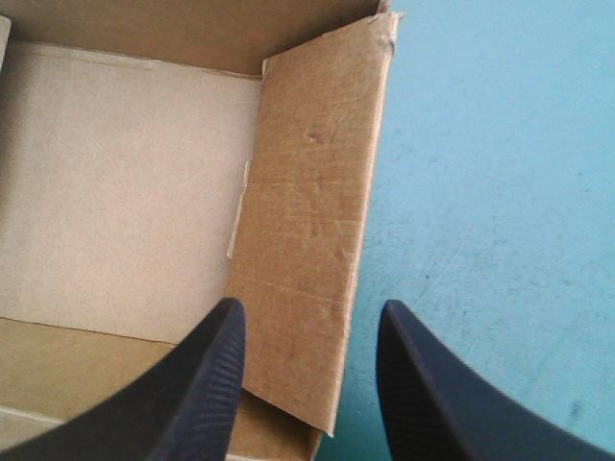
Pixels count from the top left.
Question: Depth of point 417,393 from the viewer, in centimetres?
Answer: 9 centimeters

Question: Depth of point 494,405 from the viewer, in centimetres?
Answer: 8 centimeters

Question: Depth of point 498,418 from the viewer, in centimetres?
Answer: 7 centimeters

